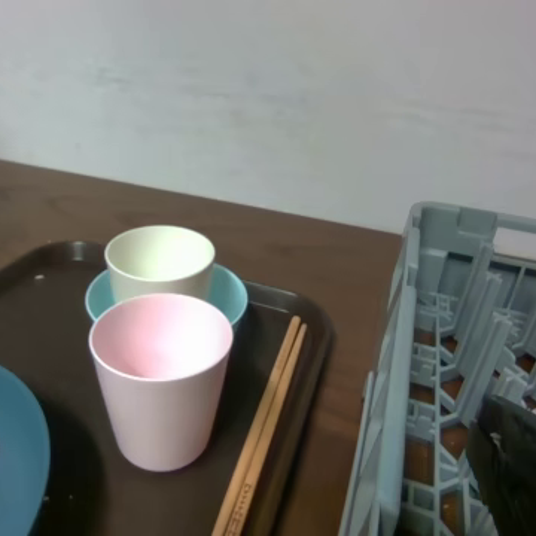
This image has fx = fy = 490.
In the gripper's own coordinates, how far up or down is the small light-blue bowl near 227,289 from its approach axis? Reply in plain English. The up/down offset of the small light-blue bowl near 227,289 from the tool axis, in the gripper's own frame, is 0.103 meters down.
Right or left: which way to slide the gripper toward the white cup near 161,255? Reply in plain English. The white cup near 161,255 lies to the gripper's left.
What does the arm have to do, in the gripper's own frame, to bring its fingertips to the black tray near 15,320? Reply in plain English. Measured from the fingertips in the end effector's frame, the black tray near 15,320 lies 0.176 meters left, 0.137 meters down and 0.273 meters forward.
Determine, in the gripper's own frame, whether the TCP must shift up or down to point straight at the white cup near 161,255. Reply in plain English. In the gripper frame, pointing straight at the white cup near 161,255 requires the gripper to move down.
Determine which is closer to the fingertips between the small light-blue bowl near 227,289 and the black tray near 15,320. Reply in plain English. For the small light-blue bowl near 227,289 versus the black tray near 15,320, the item nearer the tool tip is the small light-blue bowl.
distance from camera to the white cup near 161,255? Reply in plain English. The camera sees the white cup near 161,255 at a depth of 0.358 meters.
